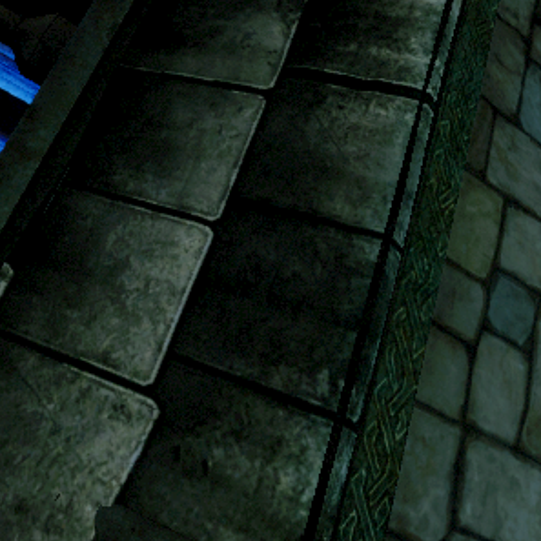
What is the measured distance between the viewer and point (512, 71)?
2.96 metres

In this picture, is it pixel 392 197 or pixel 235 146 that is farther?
pixel 235 146

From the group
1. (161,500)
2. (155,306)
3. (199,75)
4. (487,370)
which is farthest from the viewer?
(487,370)

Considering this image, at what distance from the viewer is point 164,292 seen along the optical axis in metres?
2.12

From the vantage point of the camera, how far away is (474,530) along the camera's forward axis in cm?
250

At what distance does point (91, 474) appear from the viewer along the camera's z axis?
1950 mm

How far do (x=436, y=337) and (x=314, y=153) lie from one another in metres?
0.89

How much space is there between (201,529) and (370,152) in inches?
54.3

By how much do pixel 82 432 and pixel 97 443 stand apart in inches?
2.5

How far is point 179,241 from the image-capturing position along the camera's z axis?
2.18 meters

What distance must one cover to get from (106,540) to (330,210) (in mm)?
1268

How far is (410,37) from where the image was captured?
2384mm

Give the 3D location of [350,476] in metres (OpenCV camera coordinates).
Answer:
(0.23, 0.60, 1.97)

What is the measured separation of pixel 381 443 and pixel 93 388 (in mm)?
955

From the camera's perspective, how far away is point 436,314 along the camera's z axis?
2.51 meters

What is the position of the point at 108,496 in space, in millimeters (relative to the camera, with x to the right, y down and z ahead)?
(-510, 672, 1927)

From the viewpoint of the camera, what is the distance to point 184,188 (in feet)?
7.39

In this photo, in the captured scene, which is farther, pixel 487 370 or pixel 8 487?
pixel 487 370

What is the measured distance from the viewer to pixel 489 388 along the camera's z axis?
262cm

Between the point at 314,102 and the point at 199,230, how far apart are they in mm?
710

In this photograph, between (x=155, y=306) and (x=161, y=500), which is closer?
(x=161, y=500)

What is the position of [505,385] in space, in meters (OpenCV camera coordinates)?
(0.96, 0.44, 2.67)

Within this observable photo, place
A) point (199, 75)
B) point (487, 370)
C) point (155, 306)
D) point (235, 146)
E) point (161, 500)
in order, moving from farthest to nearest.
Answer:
point (487, 370), point (199, 75), point (235, 146), point (155, 306), point (161, 500)
